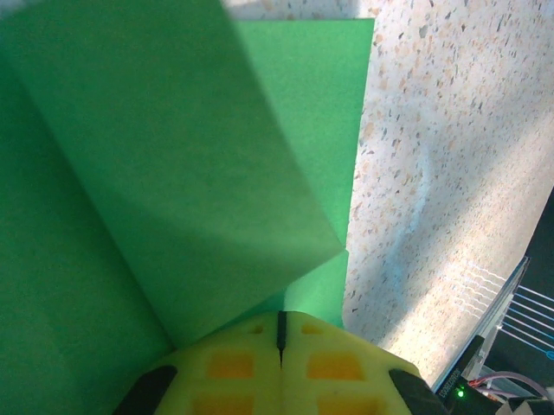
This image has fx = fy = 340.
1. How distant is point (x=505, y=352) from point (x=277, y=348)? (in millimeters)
approximately 783 mm
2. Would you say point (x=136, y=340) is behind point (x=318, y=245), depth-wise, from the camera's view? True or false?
false
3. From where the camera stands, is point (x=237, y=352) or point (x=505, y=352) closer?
point (x=237, y=352)
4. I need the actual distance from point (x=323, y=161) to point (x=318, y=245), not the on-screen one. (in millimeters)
approximately 24 mm
